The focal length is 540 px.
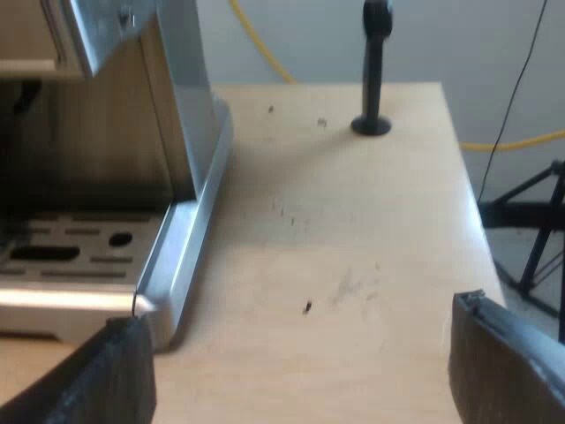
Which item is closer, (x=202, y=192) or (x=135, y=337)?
(x=135, y=337)

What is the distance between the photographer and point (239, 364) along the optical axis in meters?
0.414

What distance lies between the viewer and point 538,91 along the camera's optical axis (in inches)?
43.70

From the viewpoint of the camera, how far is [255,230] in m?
0.529

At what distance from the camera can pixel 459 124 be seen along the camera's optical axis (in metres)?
1.187

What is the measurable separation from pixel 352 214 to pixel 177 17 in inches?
9.60

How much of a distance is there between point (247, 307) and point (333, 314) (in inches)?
2.85

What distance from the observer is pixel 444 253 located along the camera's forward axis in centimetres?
49.5

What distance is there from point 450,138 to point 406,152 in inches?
2.42

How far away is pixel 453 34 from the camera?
105.7cm

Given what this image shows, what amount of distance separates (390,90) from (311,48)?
1.444 ft

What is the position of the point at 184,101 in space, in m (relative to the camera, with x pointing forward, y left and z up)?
(0.446, 0.088, 0.100)

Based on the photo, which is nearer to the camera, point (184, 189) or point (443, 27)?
point (184, 189)

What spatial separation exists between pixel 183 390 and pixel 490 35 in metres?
0.934

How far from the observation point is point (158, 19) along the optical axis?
0.389 meters

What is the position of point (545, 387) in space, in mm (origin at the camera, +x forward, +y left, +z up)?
(78, -36, -24)

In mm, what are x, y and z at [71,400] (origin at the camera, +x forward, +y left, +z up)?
(76, 31, -25)

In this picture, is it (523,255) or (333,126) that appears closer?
(333,126)

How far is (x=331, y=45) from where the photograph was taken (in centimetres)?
110.9

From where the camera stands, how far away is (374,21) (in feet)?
1.837

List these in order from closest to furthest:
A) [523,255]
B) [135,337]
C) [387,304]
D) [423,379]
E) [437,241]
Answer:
[135,337] < [423,379] < [387,304] < [437,241] < [523,255]

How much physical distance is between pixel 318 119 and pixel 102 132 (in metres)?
0.308

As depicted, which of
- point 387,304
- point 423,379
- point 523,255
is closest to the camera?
point 423,379
